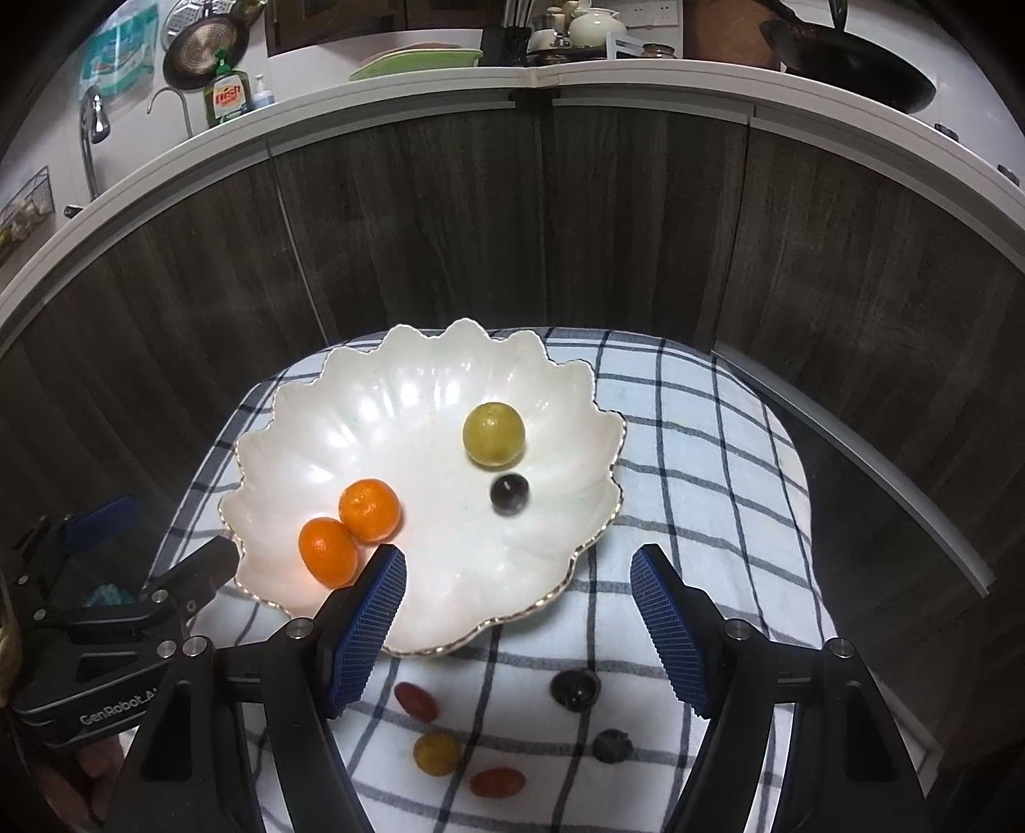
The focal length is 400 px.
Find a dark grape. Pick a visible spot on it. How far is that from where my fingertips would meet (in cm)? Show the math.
Where the fingertips would meet: pixel (522, 550), depth: about 12.9 cm
Dark grape: pixel (510, 494), depth: about 26.8 cm
Forward = object depth - fingertip depth = 26.8 - 12.9 = 13.9 cm
Right of the fingertips: about -0.7 cm
Down from the fingertips: about -0.1 cm
Total distance = sqrt(forward^2 + right^2 + down^2) = sqrt(13.9^2 + (-0.7)^2 + (-0.1)^2) = 13.9 cm
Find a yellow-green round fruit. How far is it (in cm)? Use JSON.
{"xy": [494, 433], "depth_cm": 28.0}
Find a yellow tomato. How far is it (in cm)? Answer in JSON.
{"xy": [436, 751], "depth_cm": 15.5}
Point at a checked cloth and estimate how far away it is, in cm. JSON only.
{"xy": [699, 462], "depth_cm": 29.7}
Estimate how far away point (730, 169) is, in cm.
33.4
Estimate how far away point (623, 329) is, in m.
0.65
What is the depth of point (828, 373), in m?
0.37
